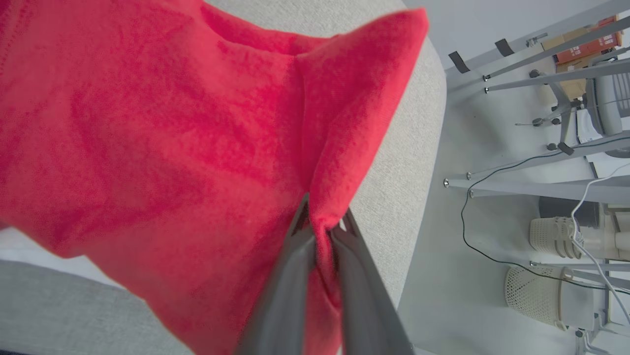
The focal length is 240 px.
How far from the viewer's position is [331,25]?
22.6 cm

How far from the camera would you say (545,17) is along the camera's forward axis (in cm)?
43.4

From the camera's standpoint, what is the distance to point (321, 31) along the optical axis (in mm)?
219

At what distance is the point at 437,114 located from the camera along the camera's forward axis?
323 mm

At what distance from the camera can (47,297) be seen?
127 mm

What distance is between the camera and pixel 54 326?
0.423 feet

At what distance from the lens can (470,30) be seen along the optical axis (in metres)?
0.520

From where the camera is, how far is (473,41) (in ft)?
1.770

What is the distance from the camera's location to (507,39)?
0.502 meters
